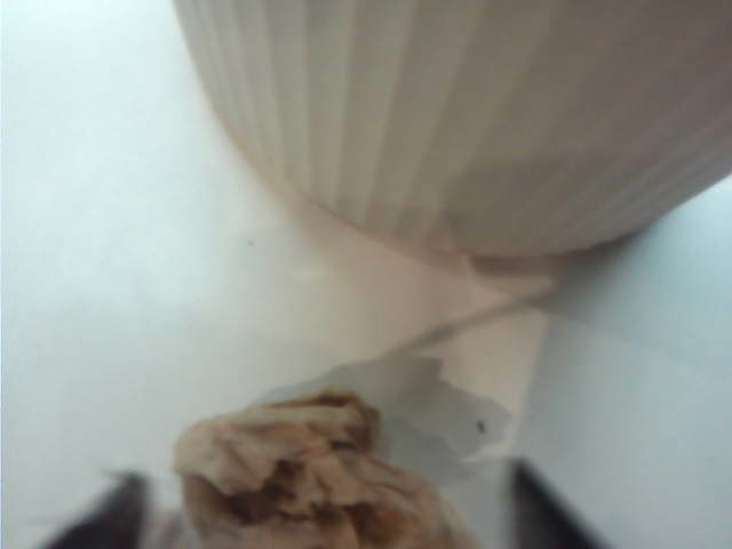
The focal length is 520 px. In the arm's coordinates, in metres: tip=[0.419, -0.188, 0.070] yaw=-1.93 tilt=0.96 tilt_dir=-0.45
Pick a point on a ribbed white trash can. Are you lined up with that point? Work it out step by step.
Ribbed white trash can: at (484, 126)
Where the gripper would land, going straight down: (324, 483)
Offset right in the image ≈ 0.022 m
Offset up in the image ≈ 0.056 m
Image right, in the arm's axes = (cos(yaw), sin(yaw)) = (cos(-1.93), sin(-1.93)) = (-0.352, -0.936)
Image up, in the arm's axes = (-sin(yaw), cos(yaw)) = (0.936, -0.352)
Move = offset right * image right + offset up * image up = 0.022 * (-0.352, -0.936) + 0.056 * (0.936, -0.352) = (0.045, -0.040) m
New position = tip + move = (0.419, -0.188) + (0.045, -0.040) = (0.464, -0.228) m
Length of the move = sqrt(0.045^2 + (-0.040)^2) = 0.060 m
Lined up (within 0.02 m)? 0.060 >= 0.02, so no
